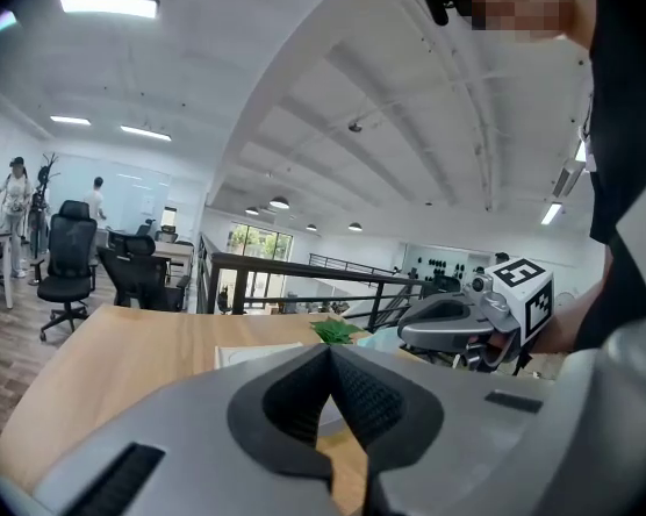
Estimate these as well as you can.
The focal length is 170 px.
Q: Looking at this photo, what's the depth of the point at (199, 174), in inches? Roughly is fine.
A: Around 166 inches.
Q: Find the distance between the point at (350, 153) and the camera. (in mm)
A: Somewhere near 3961 millimetres.
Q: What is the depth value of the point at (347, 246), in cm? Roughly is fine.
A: 654 centimetres.
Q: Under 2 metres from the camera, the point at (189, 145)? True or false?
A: False
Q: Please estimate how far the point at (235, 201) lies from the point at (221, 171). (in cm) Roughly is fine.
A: Best guess: 386 centimetres.
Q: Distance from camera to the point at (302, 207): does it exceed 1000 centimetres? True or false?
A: False
